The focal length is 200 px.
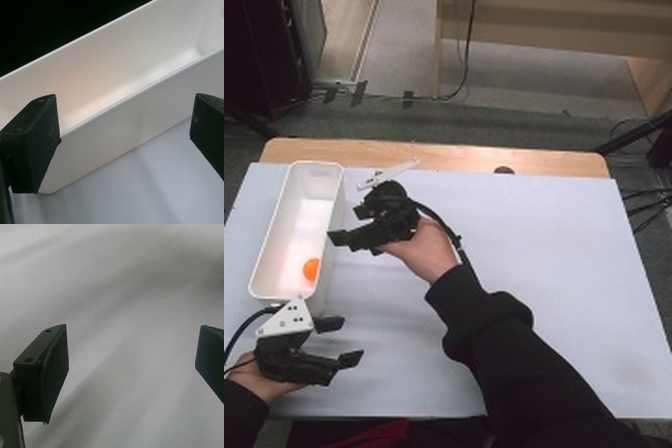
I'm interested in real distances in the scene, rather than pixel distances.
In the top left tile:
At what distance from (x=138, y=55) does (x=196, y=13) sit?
83 millimetres

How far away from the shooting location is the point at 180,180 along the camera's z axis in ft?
0.654

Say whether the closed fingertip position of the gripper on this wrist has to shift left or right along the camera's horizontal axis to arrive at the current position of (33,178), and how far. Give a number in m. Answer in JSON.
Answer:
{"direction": "left", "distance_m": 0.037}

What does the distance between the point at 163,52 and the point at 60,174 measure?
7.61 inches

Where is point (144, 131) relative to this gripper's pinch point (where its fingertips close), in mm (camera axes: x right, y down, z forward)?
(24, 13, 90)

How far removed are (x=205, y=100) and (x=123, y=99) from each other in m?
0.066

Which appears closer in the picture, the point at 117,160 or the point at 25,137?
the point at 25,137

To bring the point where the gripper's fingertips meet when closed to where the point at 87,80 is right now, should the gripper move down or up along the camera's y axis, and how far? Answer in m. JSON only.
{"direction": "up", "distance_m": 0.044}

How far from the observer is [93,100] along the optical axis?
0.268 meters

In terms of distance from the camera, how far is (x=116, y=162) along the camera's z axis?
226 mm

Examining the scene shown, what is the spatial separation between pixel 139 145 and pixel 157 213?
0.231 ft

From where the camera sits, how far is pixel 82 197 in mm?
214

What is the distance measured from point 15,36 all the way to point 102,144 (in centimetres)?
77.1

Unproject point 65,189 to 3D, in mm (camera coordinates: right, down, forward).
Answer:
(-51, 86, 222)

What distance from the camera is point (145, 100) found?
16.1 centimetres

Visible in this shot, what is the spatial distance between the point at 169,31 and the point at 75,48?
0.118m

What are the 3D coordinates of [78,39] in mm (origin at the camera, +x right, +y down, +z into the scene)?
(-34, -73, 204)

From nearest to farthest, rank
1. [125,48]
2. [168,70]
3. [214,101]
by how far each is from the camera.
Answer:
[214,101]
[125,48]
[168,70]

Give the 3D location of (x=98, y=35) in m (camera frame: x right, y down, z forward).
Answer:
(-0.014, -0.079, 0.209)

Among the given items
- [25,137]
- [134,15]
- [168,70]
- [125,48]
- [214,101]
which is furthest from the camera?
[168,70]

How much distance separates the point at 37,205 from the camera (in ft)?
0.721

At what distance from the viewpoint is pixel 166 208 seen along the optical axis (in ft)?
0.619

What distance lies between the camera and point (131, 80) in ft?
0.893

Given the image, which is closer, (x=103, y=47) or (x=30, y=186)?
(x=30, y=186)

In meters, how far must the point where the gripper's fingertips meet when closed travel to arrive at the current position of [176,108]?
0.101

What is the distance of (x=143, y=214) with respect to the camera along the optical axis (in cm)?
19.1

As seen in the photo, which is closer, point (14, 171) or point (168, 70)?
point (14, 171)
